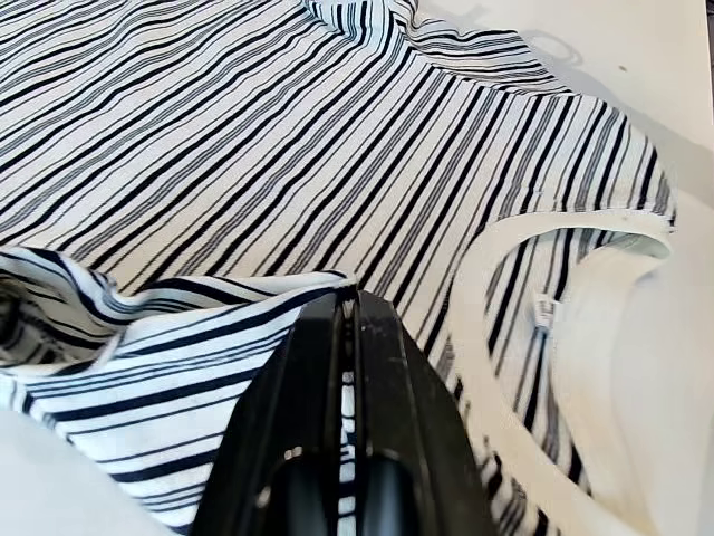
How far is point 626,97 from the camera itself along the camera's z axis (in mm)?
266

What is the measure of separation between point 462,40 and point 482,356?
0.257m

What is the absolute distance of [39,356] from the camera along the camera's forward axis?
0.350 ft

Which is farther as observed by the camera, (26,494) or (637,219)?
(637,219)

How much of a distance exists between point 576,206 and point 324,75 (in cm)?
17.6

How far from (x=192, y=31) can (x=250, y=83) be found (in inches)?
2.64

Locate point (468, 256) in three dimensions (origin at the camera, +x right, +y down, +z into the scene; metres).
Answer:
(0.054, -0.015, 0.168)

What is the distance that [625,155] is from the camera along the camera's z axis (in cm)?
21.0

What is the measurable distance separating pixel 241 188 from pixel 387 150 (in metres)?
0.086

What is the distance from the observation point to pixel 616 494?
4.88 inches

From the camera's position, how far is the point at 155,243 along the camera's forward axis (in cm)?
15.2

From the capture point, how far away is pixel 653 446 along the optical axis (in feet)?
0.447

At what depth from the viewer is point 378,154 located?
0.639 ft

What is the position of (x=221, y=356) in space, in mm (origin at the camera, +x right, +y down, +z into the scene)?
(-41, 21, 100)

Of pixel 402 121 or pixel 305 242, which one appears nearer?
pixel 305 242

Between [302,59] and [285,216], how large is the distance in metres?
0.133

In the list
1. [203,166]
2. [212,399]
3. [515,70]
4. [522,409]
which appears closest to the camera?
[212,399]

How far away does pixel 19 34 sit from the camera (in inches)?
8.08

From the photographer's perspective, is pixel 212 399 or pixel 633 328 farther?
pixel 633 328

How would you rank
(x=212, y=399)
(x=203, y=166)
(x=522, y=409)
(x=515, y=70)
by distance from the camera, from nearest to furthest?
(x=212, y=399) → (x=522, y=409) → (x=203, y=166) → (x=515, y=70)

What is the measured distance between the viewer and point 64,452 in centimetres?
10.8

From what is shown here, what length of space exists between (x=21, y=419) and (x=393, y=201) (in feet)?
0.571

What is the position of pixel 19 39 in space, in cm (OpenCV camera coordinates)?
(-21.4, -15.6, 20.2)
